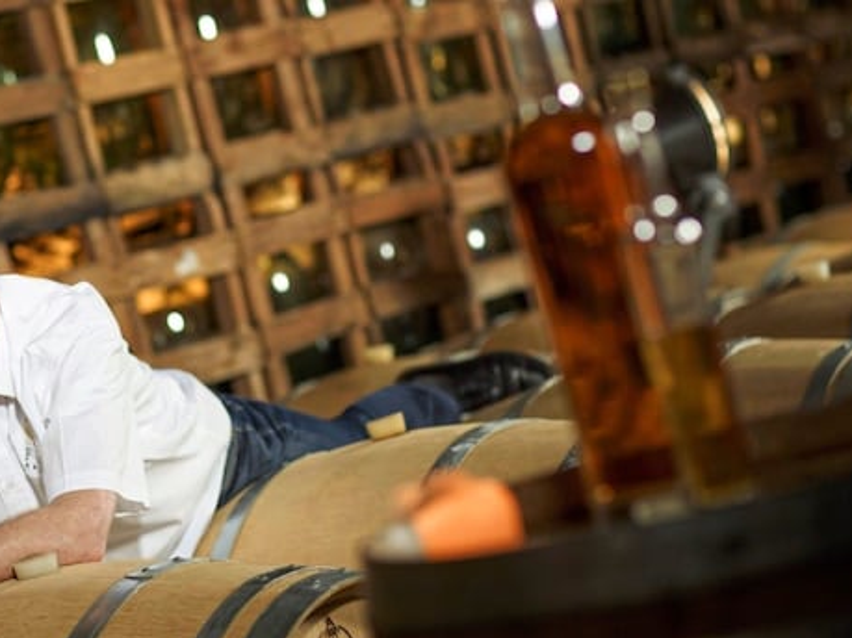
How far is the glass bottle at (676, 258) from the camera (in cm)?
175.0
